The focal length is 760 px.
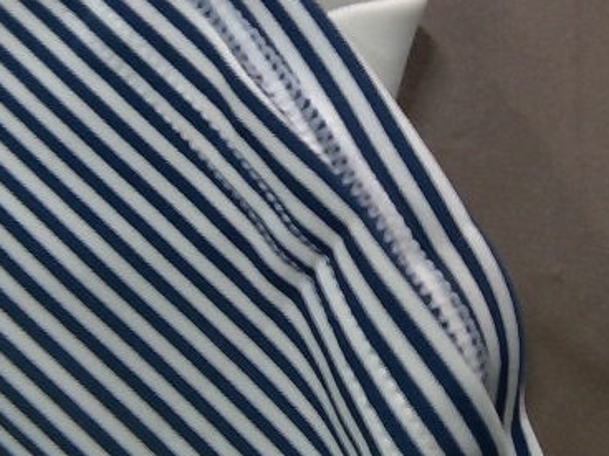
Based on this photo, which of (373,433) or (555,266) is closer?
(373,433)

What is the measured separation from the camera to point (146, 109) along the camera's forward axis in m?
0.162

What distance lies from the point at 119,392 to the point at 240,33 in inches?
3.07

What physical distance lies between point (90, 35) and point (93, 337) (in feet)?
0.209

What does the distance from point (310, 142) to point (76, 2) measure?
0.059 meters

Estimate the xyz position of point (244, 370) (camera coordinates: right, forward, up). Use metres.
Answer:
(-0.012, 0.156, -0.029)

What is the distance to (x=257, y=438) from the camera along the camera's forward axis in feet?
0.504

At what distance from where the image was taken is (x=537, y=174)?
0.543 feet

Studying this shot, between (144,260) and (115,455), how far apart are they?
0.040 m

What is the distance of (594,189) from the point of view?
0.164 metres

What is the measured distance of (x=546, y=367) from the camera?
0.162m

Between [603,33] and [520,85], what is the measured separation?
0.021 metres

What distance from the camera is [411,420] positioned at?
5.54 inches

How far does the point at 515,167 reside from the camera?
0.166 meters

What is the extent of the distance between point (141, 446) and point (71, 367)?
0.071 feet

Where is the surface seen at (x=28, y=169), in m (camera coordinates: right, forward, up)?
(-0.057, 0.162, 0.012)

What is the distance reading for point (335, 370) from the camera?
15.0 cm

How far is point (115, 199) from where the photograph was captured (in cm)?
16.0

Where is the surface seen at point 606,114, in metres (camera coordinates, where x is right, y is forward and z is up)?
(0.065, 0.165, 0.025)

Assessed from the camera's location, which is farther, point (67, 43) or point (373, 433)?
point (67, 43)
